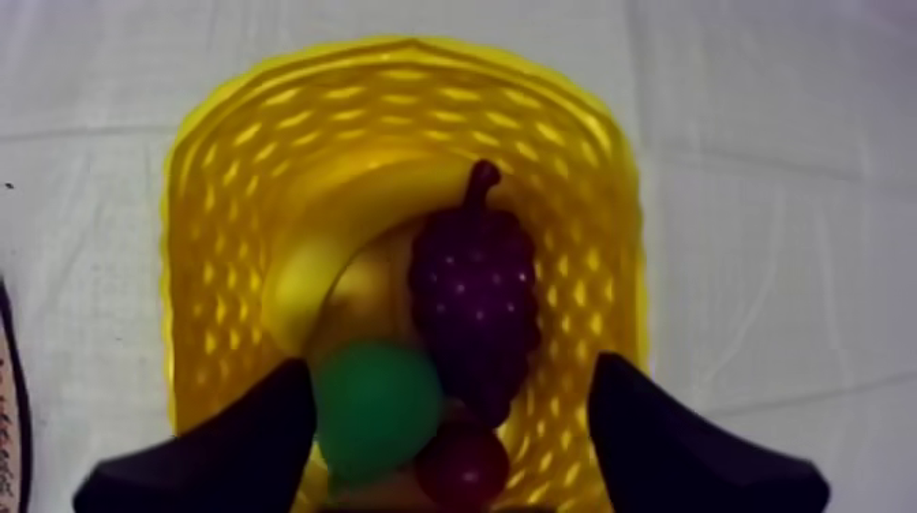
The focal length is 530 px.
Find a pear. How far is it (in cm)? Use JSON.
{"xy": [374, 411], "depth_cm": 21.0}
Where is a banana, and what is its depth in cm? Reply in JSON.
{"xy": [307, 273], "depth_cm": 23.7}
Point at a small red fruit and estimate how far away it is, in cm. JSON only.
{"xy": [461, 468], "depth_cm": 21.6}
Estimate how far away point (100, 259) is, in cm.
24.4
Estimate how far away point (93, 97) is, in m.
0.248
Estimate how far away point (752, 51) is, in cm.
33.0
